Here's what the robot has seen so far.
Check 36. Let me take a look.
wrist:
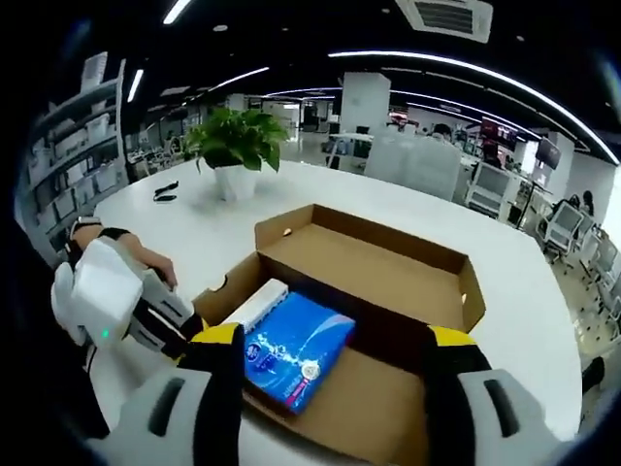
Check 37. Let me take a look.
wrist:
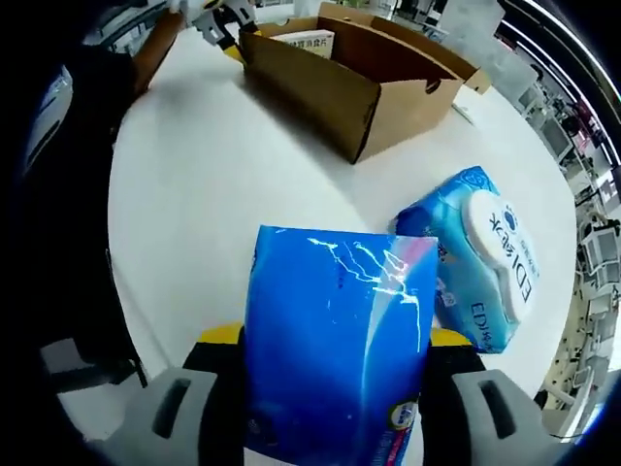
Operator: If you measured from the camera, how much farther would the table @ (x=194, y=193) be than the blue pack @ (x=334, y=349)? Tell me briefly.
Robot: 9.3 centimeters, approximately.
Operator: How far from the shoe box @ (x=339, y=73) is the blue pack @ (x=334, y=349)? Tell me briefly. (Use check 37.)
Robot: It comes to 18.0 centimeters.
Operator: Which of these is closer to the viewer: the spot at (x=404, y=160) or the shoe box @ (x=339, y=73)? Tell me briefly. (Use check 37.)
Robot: the shoe box @ (x=339, y=73)
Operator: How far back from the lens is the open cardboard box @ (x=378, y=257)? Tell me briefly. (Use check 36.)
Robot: About 31.4 centimeters.
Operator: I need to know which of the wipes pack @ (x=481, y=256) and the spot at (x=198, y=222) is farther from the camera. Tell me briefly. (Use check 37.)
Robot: The spot at (x=198, y=222) is the farther one.
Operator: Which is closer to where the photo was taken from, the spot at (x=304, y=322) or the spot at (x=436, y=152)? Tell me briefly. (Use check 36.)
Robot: The spot at (x=304, y=322), by the look of it.
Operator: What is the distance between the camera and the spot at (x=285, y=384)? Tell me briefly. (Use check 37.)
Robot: Close to 6.6 centimeters.
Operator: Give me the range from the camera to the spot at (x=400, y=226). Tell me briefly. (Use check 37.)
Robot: It's roughly 15.3 centimeters from the lens.
